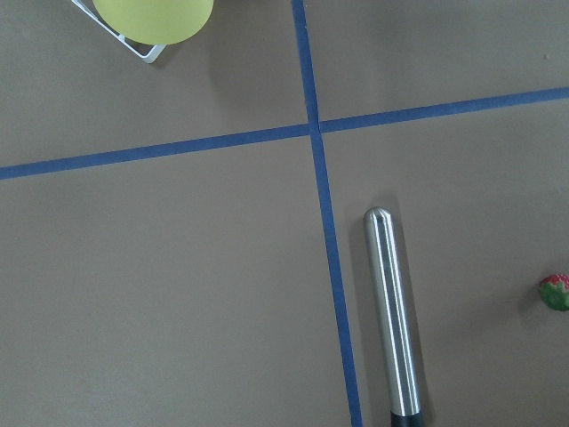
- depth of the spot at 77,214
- Approximately 34.4cm
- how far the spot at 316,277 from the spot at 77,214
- Approximately 20.7cm
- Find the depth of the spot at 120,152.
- Approximately 34.3cm
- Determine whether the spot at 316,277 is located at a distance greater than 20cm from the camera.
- Yes
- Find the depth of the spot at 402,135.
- Approximately 35.0cm
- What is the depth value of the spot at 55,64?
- Approximately 33.8cm
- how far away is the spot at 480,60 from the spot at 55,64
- Approximately 35.4cm
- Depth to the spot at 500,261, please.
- Approximately 35.7cm
